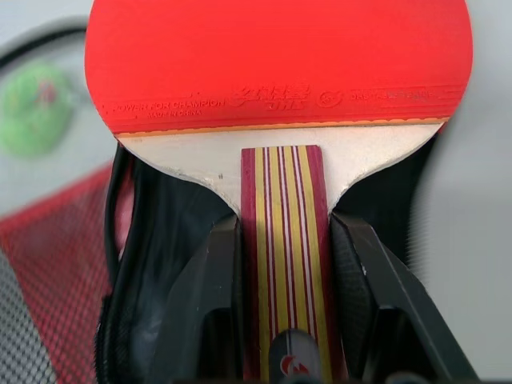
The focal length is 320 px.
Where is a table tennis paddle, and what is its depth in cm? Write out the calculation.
Location: (194, 82)
Edges: (101, 116), (451, 116)
Size in pixels = 451 - 101 = 350 px
Actual size ≈ 12.0 cm
Distance = focal length × actual size / size in pixels = 320 × 12.0 / 350 = 11.0 cm
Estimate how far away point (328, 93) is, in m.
0.107
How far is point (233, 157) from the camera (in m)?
0.103
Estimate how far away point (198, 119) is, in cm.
10.9
